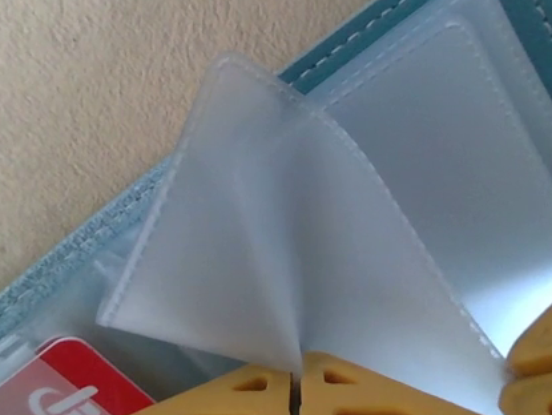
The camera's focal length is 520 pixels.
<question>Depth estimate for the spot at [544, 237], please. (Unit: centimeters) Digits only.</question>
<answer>9.0</answer>
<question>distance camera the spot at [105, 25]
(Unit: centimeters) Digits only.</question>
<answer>7.3</answer>
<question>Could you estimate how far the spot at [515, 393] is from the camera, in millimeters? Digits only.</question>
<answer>66</answer>
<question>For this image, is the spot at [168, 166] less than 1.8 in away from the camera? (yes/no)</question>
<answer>No.</answer>
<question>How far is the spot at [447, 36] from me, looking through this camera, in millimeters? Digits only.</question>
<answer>78</answer>
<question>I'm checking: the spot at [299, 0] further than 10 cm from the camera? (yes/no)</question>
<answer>No.</answer>
